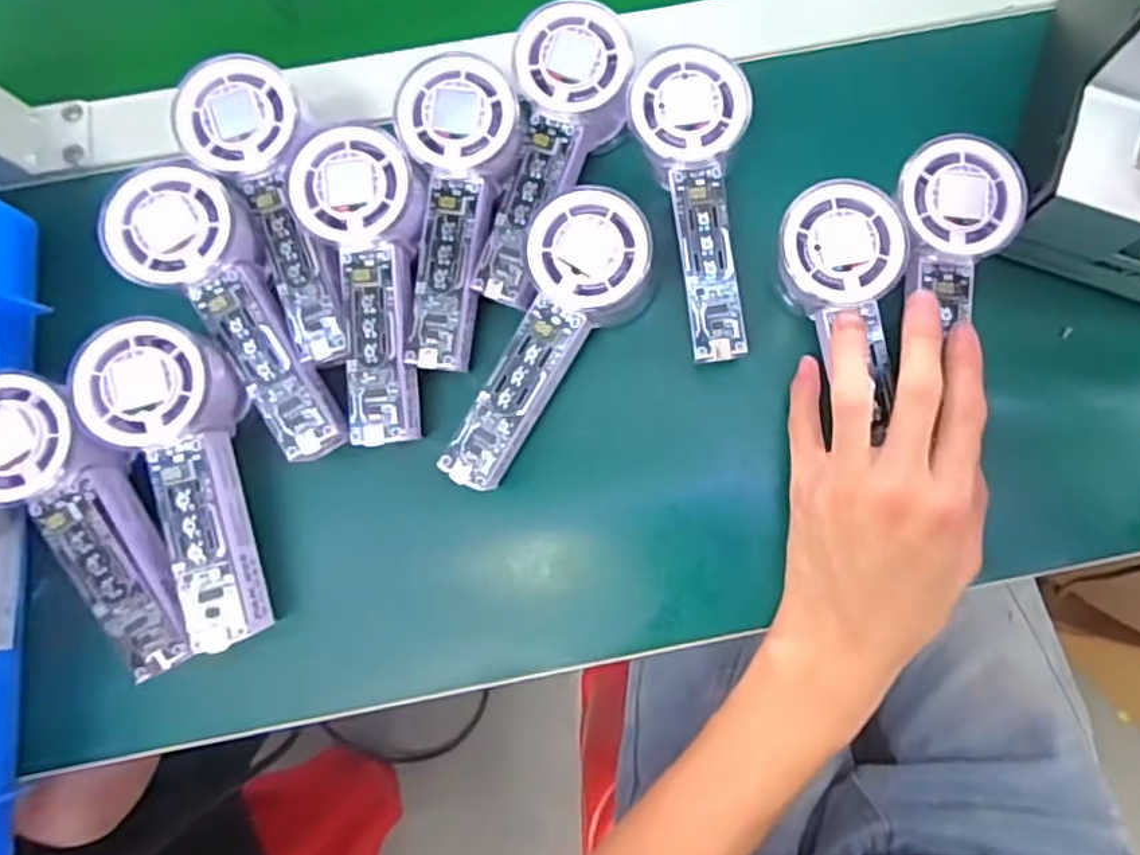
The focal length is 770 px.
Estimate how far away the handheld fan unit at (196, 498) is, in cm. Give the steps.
Opposite edges: (117, 321), (267, 629)
True span ≈ 15.7 cm
Span in the image = √((267 - 117)² + (629 - 321)²) = 343 px
Distance from the camera = focal length · true span / span in the image = 770 · 15.7 / 343 = 35.2 cm
